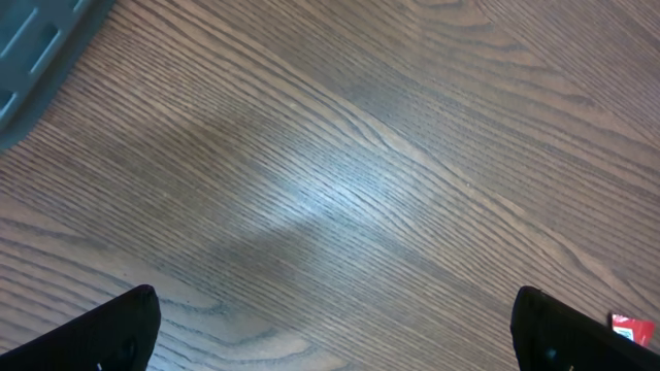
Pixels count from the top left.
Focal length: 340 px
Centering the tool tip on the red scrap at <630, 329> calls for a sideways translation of 26.1 centimeters to the right.
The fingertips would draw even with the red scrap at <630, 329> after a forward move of 13.5 centimeters.
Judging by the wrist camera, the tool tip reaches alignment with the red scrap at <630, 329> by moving down.
